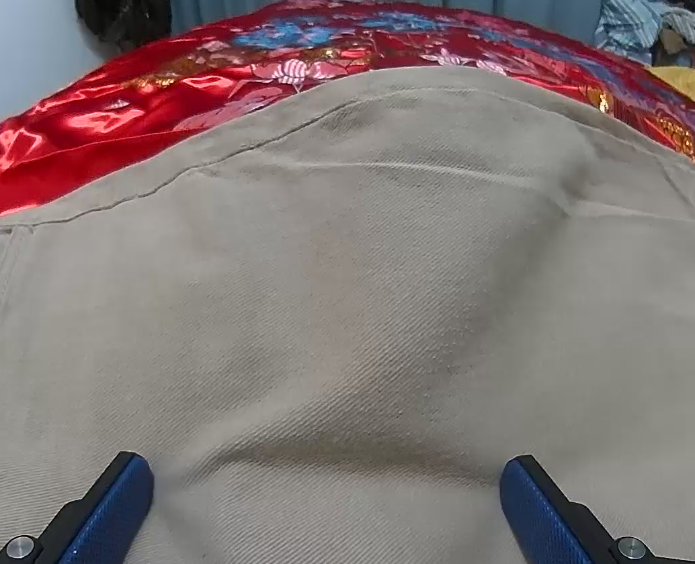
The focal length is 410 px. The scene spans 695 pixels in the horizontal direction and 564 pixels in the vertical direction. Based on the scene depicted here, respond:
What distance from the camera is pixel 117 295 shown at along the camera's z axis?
11.4 cm

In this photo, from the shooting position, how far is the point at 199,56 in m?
0.425

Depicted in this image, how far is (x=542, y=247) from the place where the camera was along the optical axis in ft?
0.406

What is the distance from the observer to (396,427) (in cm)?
8.7

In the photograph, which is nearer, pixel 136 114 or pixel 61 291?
pixel 61 291

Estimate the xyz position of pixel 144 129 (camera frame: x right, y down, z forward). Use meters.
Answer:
(-0.114, -0.092, 0.208)

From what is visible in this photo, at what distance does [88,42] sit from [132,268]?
2.269 m

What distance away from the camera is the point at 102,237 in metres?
0.132

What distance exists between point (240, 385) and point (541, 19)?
83.02 inches

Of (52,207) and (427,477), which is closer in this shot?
(427,477)

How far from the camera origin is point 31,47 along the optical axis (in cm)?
122.7

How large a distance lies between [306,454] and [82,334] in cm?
7.8

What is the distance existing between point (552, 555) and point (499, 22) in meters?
1.243

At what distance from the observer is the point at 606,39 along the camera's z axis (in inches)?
54.98

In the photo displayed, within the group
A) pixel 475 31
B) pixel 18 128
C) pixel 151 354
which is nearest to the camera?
pixel 151 354

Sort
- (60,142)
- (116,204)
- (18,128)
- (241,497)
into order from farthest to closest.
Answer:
(18,128) → (60,142) → (116,204) → (241,497)

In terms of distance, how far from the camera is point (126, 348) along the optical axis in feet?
0.338

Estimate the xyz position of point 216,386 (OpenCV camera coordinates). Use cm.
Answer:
(-3.2, 2.5, 9.5)

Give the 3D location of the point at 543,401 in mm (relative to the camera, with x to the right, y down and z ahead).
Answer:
(51, 29, 95)

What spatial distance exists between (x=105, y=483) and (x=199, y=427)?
0.088ft

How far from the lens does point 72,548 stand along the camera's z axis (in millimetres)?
52

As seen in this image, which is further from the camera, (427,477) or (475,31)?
(475,31)

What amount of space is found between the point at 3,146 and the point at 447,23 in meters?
0.817
